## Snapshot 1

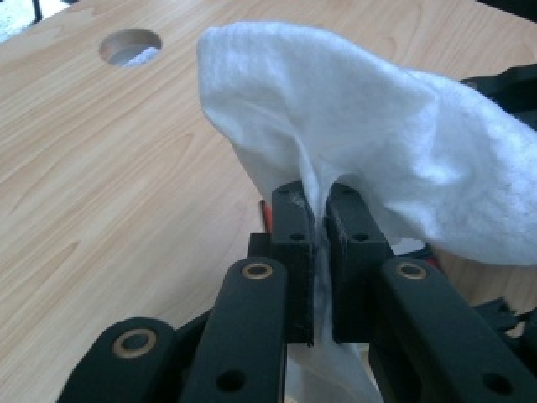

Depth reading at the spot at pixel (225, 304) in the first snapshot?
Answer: 62 mm
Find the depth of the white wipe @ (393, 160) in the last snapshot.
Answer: 86 mm
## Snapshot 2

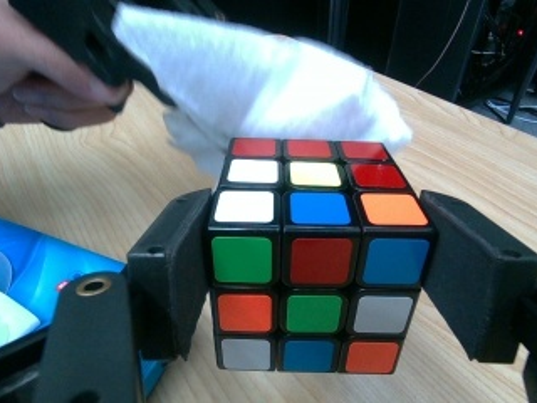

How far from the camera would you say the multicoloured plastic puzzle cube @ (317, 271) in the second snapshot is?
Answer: 81 mm
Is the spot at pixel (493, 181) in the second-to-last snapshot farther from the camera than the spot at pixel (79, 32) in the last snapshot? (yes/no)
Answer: No
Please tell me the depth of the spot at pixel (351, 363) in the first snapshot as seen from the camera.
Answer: 83 mm
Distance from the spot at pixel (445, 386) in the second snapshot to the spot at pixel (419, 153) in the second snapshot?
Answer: 224 mm
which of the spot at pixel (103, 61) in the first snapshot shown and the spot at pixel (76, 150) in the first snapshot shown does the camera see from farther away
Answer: The spot at pixel (103, 61) in the first snapshot shown
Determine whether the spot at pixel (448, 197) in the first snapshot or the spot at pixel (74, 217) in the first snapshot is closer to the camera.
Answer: The spot at pixel (448, 197) in the first snapshot
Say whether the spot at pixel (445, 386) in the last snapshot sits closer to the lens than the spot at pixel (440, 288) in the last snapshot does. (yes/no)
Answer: No
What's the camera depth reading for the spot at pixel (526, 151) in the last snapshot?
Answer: 346 mm
